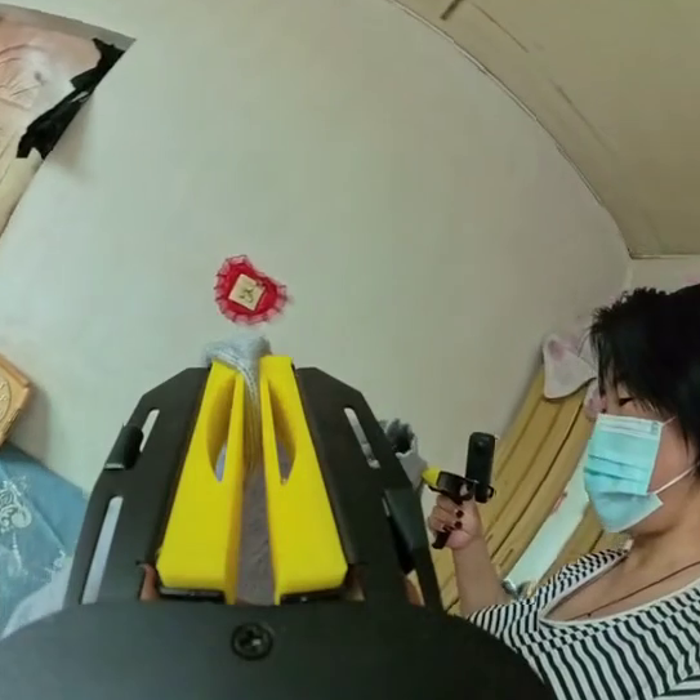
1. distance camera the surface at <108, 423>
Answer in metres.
Maybe 1.69 m.
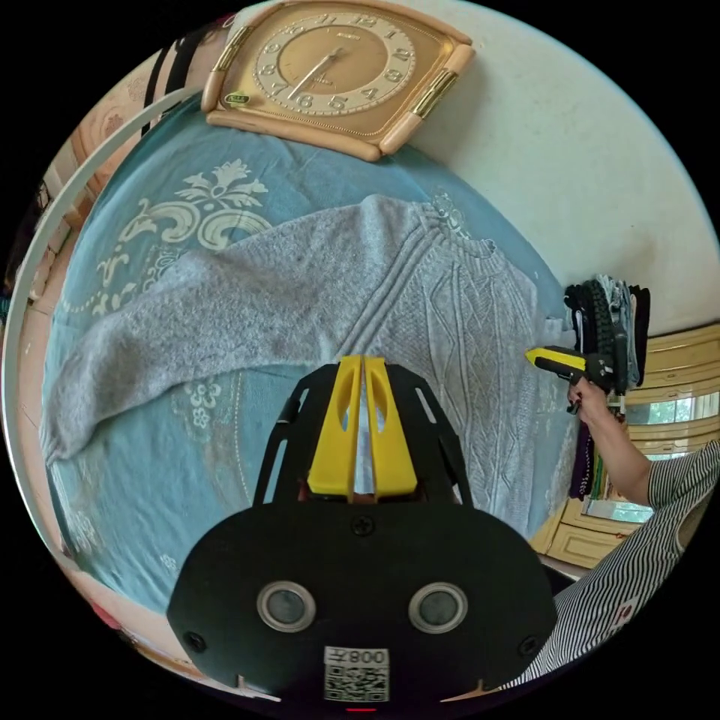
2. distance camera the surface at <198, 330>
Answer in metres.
Maybe 0.19 m.
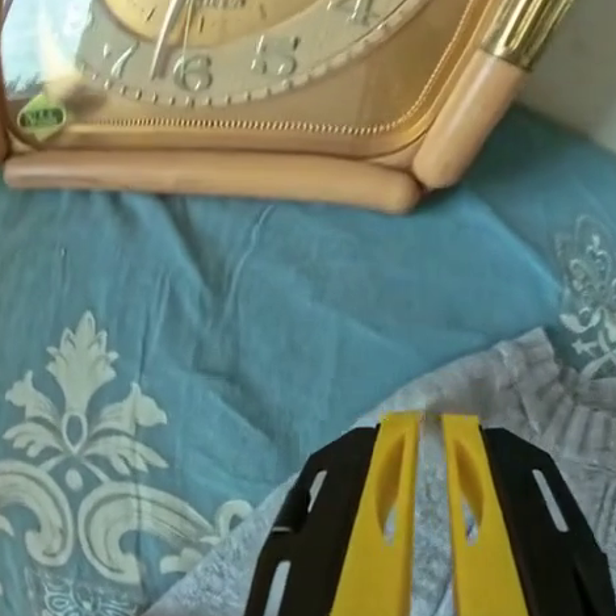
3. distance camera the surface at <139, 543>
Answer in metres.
Maybe 0.24 m.
